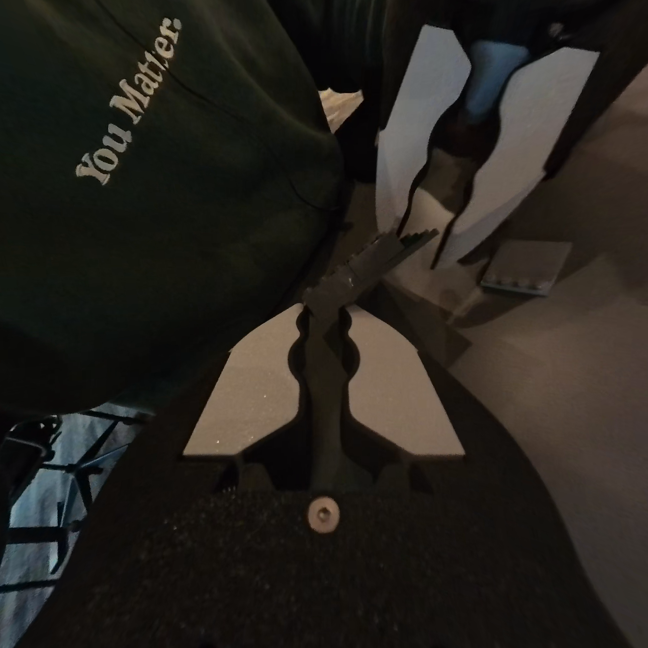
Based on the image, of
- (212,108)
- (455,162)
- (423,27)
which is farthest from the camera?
(455,162)

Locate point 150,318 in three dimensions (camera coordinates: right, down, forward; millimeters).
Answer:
(-125, -4, 195)

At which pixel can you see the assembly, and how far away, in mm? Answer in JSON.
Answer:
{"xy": [365, 263], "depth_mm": 116}

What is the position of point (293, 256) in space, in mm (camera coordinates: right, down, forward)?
(-28, -62, 250)

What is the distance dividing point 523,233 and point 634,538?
0.147 metres

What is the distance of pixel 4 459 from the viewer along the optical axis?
109.3cm

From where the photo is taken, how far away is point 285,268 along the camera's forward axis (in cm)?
24.8

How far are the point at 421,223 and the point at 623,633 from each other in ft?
0.731

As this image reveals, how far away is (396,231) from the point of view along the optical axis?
0.135 meters

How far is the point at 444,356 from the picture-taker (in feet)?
0.516

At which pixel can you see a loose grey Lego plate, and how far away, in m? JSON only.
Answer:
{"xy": [525, 266], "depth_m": 0.152}

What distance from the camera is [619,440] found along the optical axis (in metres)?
0.102

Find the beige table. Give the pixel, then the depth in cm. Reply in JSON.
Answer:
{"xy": [561, 385], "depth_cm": 12.0}

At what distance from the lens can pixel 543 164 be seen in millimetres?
112

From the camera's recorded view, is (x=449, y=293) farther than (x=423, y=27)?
Yes

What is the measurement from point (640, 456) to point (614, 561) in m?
0.036

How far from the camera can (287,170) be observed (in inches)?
9.63

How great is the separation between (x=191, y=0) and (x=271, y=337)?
10.48 inches

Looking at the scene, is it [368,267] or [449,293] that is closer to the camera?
[368,267]

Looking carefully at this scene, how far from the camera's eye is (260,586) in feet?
0.135
